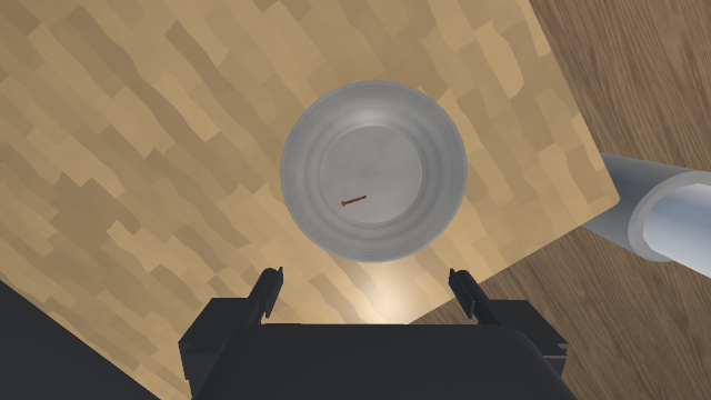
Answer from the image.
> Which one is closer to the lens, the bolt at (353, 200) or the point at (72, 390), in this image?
The bolt at (353, 200).
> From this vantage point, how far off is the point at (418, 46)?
22.4 cm.
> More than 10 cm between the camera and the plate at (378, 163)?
Yes.
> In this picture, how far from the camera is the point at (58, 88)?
23.5 cm.
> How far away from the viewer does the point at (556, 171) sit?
25.7 cm.
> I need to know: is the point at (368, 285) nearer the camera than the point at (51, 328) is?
Yes.
